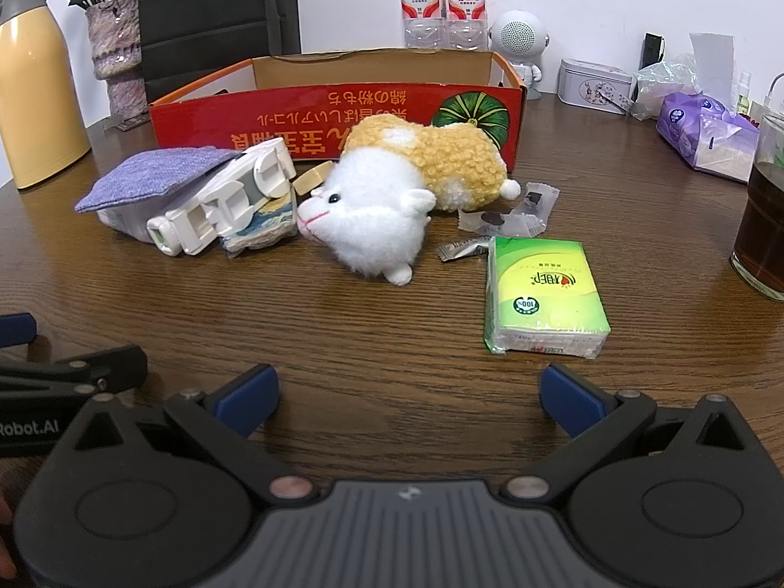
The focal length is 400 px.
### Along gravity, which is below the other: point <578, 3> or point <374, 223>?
point <374, 223>

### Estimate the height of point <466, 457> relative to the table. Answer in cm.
roughly 0.0 cm

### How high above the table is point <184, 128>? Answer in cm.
roughly 4.6 cm

